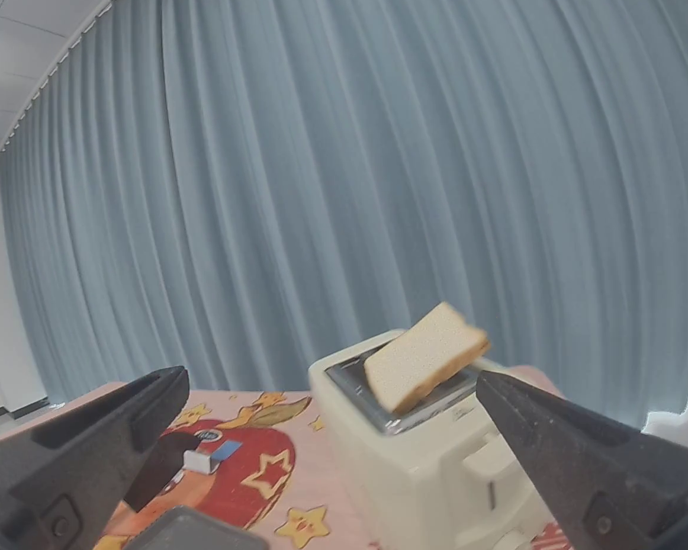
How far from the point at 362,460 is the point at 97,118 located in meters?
2.11

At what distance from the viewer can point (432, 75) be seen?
0.84 metres

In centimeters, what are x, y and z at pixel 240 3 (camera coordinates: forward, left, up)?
(95.7, 44.7, 115.0)

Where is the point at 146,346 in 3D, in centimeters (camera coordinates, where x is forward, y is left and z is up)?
(154.6, 109.4, -43.5)

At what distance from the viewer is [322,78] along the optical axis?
0.95m

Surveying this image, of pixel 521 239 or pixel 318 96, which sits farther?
pixel 318 96

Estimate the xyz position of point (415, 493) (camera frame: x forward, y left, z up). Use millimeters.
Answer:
(167, -43, -133)

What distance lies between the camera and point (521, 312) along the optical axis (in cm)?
93.3

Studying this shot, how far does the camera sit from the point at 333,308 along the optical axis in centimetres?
111.9

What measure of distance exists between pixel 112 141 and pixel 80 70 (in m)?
0.80

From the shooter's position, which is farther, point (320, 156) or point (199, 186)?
point (199, 186)

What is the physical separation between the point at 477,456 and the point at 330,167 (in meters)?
0.97

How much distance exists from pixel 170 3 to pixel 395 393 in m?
1.87

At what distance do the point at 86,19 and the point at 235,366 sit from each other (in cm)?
244.0

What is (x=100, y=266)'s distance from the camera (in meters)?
1.55

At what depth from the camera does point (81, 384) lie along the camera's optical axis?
1.99m

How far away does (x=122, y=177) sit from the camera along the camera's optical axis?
1.33 meters

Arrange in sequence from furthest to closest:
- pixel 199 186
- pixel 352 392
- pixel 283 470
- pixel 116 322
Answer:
pixel 116 322, pixel 199 186, pixel 283 470, pixel 352 392

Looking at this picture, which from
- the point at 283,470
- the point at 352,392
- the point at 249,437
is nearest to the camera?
the point at 352,392

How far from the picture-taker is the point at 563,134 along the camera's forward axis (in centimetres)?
75.2

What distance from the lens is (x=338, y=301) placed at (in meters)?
1.09

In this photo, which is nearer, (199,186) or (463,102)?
(463,102)

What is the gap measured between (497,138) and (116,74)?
194.6 centimetres
